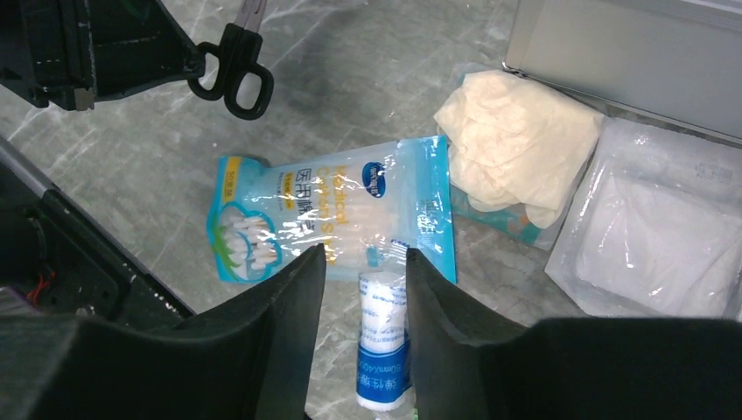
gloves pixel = (516, 131)
